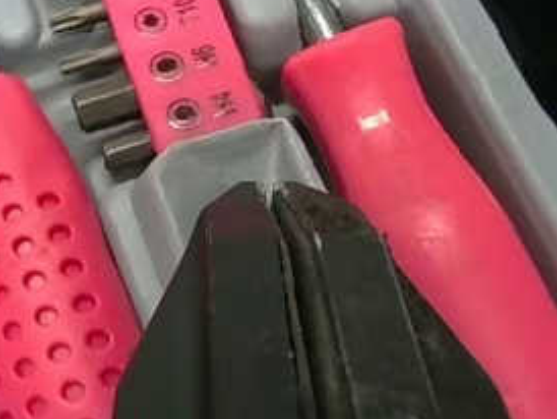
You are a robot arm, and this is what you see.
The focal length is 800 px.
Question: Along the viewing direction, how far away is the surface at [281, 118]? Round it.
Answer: 11 centimeters

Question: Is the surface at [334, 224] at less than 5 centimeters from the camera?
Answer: no

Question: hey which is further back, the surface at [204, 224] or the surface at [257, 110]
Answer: the surface at [257, 110]

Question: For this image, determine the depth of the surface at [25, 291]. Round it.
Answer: 9 centimeters

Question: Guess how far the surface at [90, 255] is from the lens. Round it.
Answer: 10 centimeters

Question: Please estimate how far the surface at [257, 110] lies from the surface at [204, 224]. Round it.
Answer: 3 centimeters

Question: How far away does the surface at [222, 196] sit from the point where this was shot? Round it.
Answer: 9 centimeters

